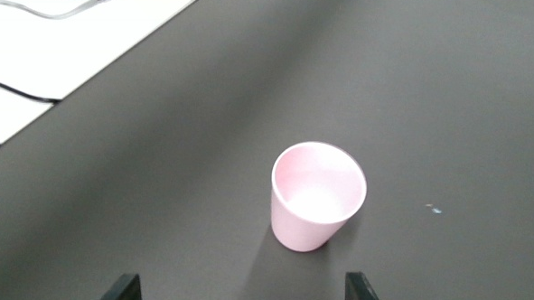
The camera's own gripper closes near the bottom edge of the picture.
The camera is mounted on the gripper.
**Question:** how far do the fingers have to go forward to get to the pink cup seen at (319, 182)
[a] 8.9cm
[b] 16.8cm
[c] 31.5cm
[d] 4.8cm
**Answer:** b

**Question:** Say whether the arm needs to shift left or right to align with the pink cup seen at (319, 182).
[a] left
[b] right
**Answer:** b

